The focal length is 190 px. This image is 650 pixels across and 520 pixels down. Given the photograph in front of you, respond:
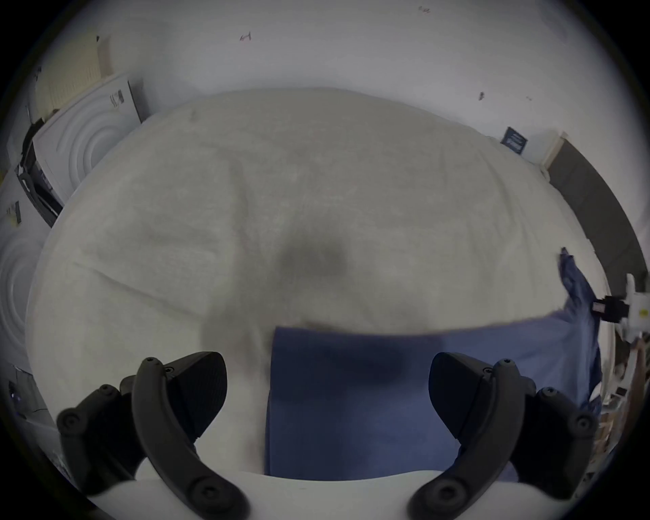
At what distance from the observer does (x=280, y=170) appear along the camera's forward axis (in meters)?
0.195

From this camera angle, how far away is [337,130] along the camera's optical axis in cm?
26.6

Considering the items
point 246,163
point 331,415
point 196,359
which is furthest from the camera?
point 246,163

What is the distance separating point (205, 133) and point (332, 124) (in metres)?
0.230

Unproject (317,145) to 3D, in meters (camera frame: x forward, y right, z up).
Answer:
(0.232, -0.010, 0.157)

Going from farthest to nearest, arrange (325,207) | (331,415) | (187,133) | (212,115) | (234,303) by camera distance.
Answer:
(212,115) → (187,133) → (325,207) → (234,303) → (331,415)

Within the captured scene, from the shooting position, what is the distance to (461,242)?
0.549 ft

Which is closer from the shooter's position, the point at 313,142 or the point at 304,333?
the point at 304,333

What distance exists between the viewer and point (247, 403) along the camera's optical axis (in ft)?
0.298

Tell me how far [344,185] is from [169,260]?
0.182 metres

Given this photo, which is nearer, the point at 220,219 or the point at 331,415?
the point at 331,415

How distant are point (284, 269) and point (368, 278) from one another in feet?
0.202

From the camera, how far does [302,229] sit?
156 mm

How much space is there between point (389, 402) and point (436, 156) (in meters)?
0.349

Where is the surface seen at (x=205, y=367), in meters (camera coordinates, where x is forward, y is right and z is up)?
(0.065, -0.052, -0.046)

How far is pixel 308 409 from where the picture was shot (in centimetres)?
9.1

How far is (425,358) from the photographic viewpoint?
11.1cm

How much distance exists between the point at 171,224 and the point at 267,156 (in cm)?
13.7

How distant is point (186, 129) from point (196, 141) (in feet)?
0.357

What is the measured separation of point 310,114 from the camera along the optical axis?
30.6cm

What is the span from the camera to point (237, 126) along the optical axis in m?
0.264

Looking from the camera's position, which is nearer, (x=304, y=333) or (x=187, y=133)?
(x=304, y=333)

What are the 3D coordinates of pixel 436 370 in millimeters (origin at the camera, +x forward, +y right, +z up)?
(75, 55, -55)
